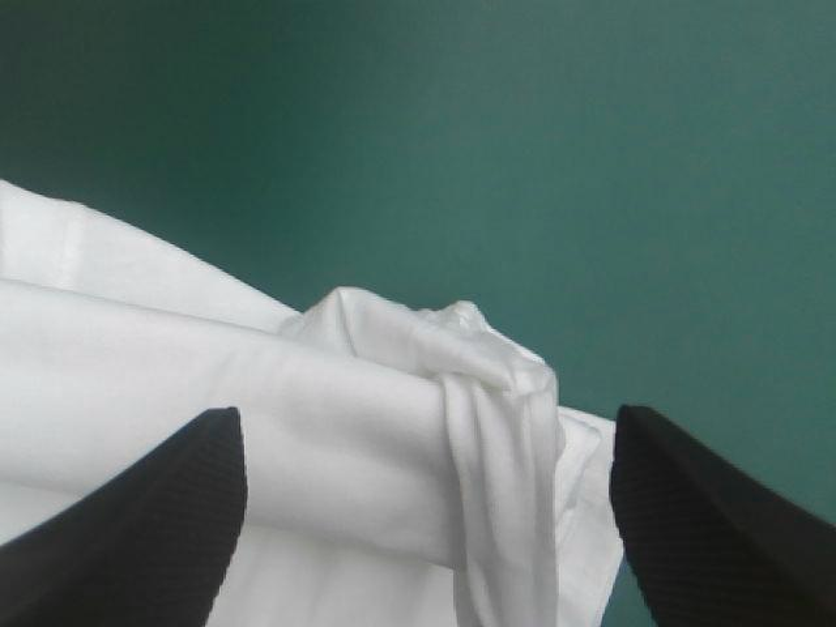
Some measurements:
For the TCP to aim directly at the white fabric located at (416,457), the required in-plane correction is 0.002m left and 0.041m down.
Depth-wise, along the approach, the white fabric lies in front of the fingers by 0.055m.
